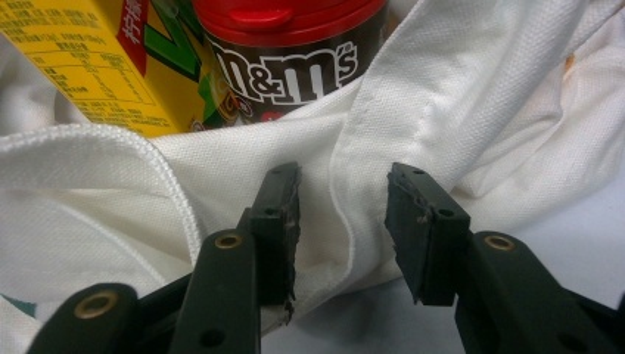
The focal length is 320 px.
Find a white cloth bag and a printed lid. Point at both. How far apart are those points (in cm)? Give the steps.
White cloth bag: pixel (472, 105), depth ≈ 9.2 cm
Printed lid: pixel (251, 22), depth ≈ 8.1 cm
Gap across the image ≈ 6.5 cm
Depth gap = 9.2 − 8.1 = 1.1 cm
Straight-line distance = √(gap across the image² + depth gap²) = √(6.5² + 1.1²) = 6.6 cm
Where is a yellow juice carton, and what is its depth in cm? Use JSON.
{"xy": [120, 50], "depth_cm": 9.6}
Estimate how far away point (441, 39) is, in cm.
8.7
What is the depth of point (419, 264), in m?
0.071
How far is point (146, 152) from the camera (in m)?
0.077
